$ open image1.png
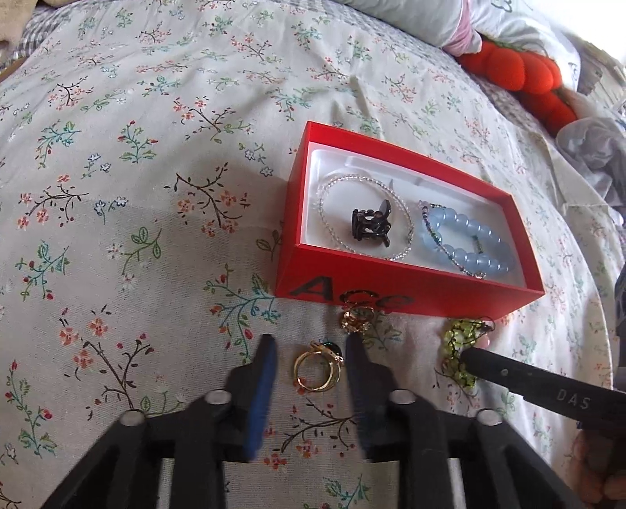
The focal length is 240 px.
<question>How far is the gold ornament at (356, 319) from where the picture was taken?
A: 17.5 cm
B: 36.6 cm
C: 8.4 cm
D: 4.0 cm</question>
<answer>A: 17.5 cm</answer>
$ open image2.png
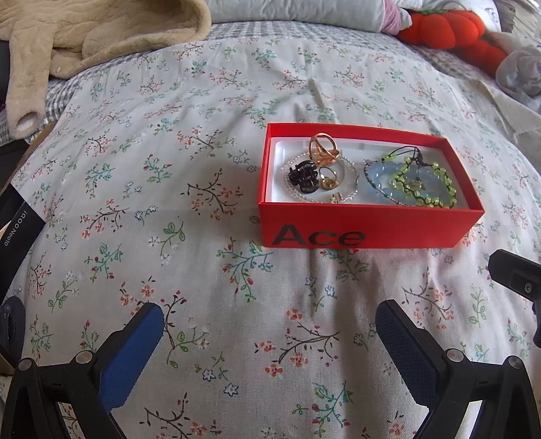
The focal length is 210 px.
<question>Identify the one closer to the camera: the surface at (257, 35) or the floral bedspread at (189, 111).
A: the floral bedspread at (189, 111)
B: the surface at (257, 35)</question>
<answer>A: the floral bedspread at (189, 111)</answer>
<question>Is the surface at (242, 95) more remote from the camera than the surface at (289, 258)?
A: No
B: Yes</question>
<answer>B: Yes</answer>
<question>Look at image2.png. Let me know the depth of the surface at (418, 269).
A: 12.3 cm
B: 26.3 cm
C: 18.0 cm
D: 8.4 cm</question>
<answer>C: 18.0 cm</answer>
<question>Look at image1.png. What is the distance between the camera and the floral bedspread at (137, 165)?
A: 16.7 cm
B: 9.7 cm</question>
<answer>A: 16.7 cm</answer>
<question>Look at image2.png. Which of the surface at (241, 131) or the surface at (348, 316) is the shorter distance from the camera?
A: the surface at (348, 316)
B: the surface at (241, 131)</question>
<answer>A: the surface at (348, 316)</answer>
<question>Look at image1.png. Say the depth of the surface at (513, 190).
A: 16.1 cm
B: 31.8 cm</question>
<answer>B: 31.8 cm</answer>
